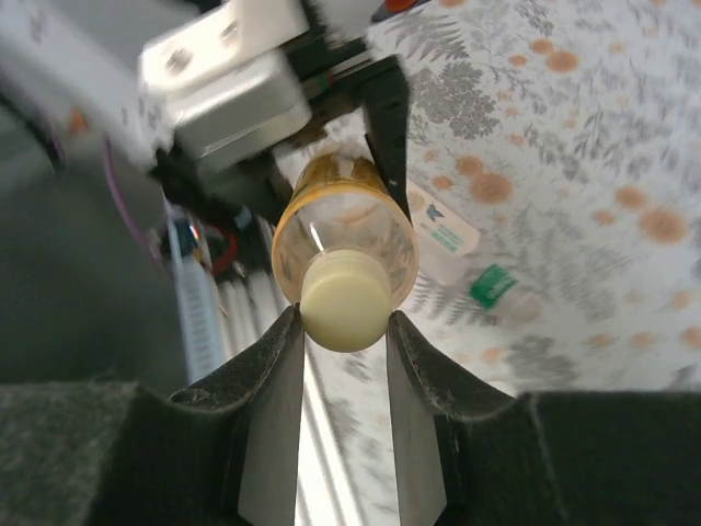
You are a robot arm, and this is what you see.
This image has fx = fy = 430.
Which of the white cap at pixel (x=345, y=312) or the pale-labelled bottle at pixel (x=444, y=230) could the wrist camera touch with a longer straight move?
Answer: The pale-labelled bottle.
After exchanging the positions of the pale-labelled bottle at pixel (x=444, y=230) and the white cap at pixel (x=345, y=312), would the camera see the white cap at pixel (x=345, y=312) as the nearer of the two?
Answer: No.
